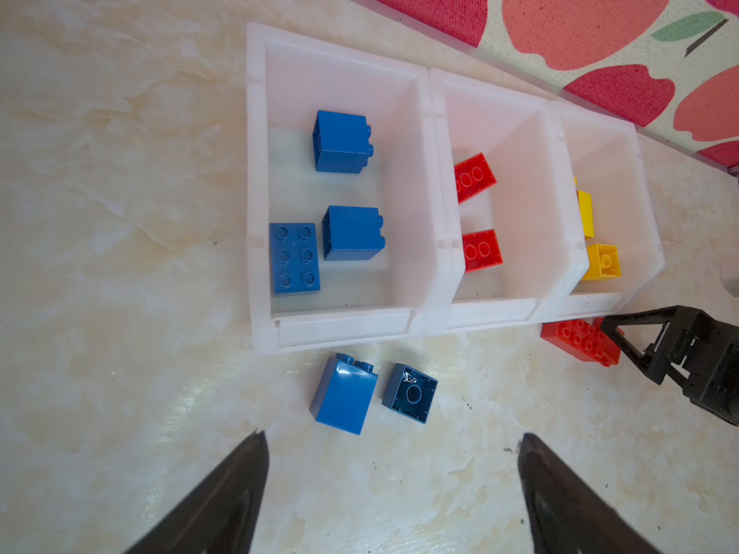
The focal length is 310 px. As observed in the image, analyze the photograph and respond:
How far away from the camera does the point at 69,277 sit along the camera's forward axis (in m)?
0.203

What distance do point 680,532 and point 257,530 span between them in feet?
1.462

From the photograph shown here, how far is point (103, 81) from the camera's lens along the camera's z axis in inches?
8.92

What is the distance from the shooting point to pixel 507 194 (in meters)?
0.288

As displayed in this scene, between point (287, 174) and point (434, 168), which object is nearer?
point (434, 168)

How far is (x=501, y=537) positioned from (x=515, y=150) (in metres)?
0.319

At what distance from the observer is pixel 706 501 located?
34.1cm

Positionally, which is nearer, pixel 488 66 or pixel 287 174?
pixel 287 174

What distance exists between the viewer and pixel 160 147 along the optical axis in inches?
9.07

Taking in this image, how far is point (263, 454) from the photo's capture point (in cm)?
9.6

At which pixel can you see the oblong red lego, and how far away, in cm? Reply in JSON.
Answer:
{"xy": [579, 340], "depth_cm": 29.5}

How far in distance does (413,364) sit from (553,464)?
18.7cm

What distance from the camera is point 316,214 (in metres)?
0.255

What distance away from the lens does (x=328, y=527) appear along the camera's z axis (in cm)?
22.1

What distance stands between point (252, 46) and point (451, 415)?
284mm

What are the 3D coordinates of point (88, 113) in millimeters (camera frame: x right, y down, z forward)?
(-186, -103, 221)

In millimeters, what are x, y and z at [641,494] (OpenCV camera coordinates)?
(293, 219, 312)

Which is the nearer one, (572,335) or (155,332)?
(155,332)
